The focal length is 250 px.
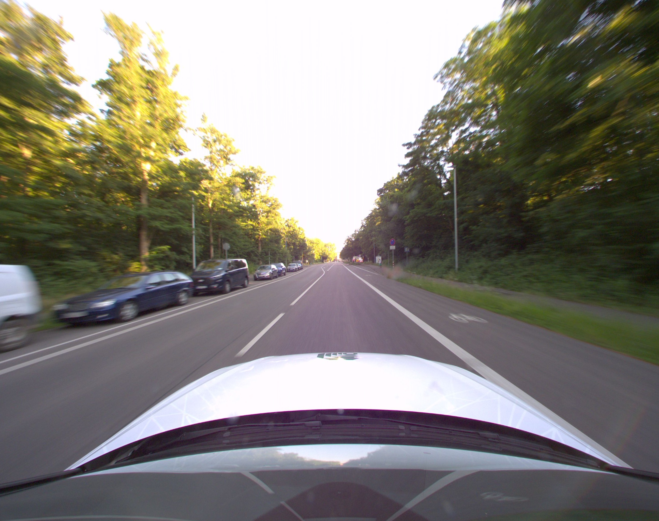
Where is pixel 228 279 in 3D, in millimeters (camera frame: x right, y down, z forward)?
(-5947, 1167, 13951)

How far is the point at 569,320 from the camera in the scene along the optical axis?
5.41 meters

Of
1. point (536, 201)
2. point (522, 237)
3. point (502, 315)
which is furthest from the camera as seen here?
point (536, 201)

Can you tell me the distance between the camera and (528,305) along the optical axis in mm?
6608

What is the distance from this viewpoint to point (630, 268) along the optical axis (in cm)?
900

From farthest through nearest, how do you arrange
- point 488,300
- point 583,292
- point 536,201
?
point 536,201, point 583,292, point 488,300

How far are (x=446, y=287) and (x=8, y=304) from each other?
1314 cm

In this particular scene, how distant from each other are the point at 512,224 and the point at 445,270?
563 centimetres

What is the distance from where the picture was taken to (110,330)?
21.2 feet

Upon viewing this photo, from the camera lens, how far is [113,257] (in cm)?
1668

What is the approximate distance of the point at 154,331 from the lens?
6044 millimetres

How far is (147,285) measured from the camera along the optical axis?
8292 millimetres

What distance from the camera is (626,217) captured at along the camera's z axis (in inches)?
330

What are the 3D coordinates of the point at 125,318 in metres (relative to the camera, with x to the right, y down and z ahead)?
(-6.15, 1.73, 7.27)

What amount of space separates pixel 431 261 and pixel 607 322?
21.1 meters

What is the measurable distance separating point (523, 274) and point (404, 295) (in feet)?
20.7

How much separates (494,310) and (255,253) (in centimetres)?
4009

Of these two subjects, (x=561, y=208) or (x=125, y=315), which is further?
(x=561, y=208)

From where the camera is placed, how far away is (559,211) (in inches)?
400

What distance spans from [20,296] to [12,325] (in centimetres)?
61

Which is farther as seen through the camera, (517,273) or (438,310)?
(517,273)

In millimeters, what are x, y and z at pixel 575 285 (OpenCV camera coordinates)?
(9731, 1032, 9933)

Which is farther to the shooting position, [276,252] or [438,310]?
[276,252]
